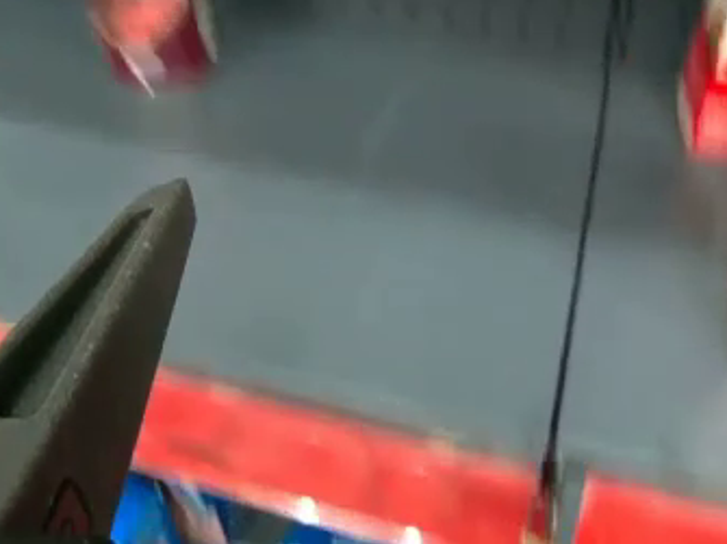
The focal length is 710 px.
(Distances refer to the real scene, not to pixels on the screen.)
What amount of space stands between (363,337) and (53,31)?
1.081 feet

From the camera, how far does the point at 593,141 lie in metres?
0.365

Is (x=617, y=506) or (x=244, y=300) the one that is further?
(x=244, y=300)

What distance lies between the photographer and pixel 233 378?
273 mm

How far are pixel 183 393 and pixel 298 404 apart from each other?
1.92 inches

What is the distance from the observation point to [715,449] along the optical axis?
9.53 inches

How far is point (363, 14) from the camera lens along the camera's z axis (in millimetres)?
467

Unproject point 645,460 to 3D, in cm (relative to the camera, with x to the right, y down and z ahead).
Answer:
(9.8, 6.5, 24.2)

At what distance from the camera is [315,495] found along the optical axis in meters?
0.285

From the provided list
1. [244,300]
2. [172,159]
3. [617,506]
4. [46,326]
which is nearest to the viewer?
[46,326]

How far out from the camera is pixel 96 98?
1.343 ft

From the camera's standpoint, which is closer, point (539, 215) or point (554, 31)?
point (539, 215)

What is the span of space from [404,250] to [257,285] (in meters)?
0.065

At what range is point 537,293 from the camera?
292 mm

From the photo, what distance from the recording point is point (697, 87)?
0.360 metres

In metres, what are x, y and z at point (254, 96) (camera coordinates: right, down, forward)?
(-0.061, -0.101, 0.405)

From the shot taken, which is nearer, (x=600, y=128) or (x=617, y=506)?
(x=617, y=506)

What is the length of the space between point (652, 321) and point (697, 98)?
0.482 ft

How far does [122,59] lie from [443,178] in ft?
0.662

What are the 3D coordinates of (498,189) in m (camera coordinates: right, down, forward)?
(0.066, -0.040, 0.341)

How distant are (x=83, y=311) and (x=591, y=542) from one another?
0.671 feet

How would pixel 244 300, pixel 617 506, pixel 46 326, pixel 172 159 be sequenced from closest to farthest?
pixel 46 326
pixel 617 506
pixel 244 300
pixel 172 159

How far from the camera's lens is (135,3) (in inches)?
15.15
